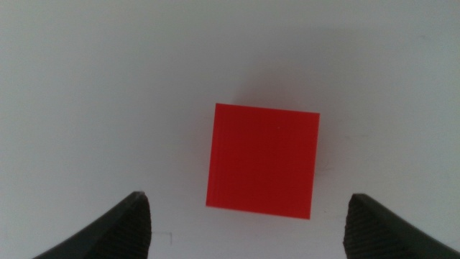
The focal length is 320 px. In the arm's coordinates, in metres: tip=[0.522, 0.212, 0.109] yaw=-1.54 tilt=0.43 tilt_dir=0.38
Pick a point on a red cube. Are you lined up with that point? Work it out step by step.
Red cube: pixel (262, 160)
Going straight down, the gripper lands at: (256, 199)
Gap right in the picture ≈ 0.004 m
Gap up in the picture ≈ 0.019 m
Picture right, in the arm's axes = (cos(yaw), sin(yaw)) = (cos(-1.54), sin(-1.54)) = (0.031, -1.000)
Picture up, in the arm's axes = (-sin(yaw), cos(yaw)) = (1.000, 0.031)
Move = gap right × picture right + gap up × picture up = 0.004 × (0.031, -1.000) + 0.019 × (1.000, 0.031) = (0.019, -0.003) m
Goal = tip + move = (0.522, 0.212) + (0.019, -0.003) = (0.541, 0.209) m
Distance to move = √(0.019² + (-0.003)²) = 0.019 m
Lined up (within 0.02 m)? 0.019 < 0.02, so yes
